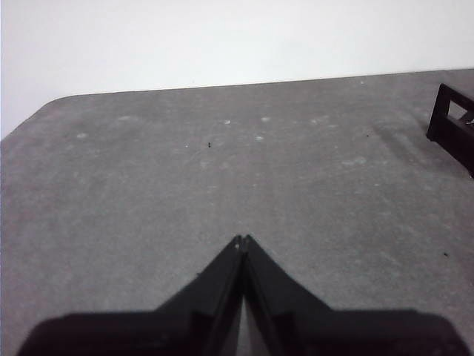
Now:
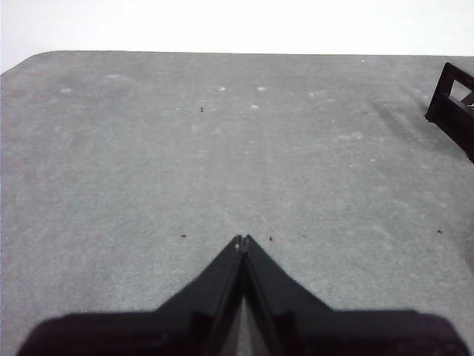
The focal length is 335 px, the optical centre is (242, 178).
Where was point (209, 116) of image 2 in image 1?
[216, 150]
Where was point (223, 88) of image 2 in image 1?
[228, 121]
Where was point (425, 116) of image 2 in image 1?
[426, 135]
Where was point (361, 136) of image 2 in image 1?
[364, 160]
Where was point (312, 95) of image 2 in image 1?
[314, 122]
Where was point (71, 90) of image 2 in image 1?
[86, 135]
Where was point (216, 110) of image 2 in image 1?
[223, 144]
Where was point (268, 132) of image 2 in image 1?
[273, 163]
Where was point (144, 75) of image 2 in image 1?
[154, 114]
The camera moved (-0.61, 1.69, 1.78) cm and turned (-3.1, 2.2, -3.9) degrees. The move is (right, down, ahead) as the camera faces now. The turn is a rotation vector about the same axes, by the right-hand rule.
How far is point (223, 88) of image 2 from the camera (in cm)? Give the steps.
Same point in image 1: (228, 121)
Lens distortion: small
Without the rotation = (228, 121) rotated by (3.1, -2.2, 3.9) degrees = (219, 101)
Disparity in y = 101 - 88 = 13 px
Pixels from centre = 101 - 178 = -77 px
Depth = (focal length * move down - pixels from centre * move ahead) / disparity = (335 * 1.69 - (-77) * 1.78) / 13 = (566.15 - (-137.06)) / 13 = 703.21 / 13 = 54.1 cm
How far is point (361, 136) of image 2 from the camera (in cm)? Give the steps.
Same point in image 1: (364, 160)
Lens distortion: small
Without the rotation = (364, 160) rotated by (3.1, -2.2, 3.9) degrees = (352, 150)
Disparity in y = 150 - 136 = 14 px
Pixels from centre = 150 - 178 = -28 px
Depth = (focal length * move down - pixels from centre * move ahead) / disparity = (335 * 1.69 - (-28) * 1.78) / 14 = (566.15 - (-49.84)) / 14 = 615.99 / 14 = 44.0 cm
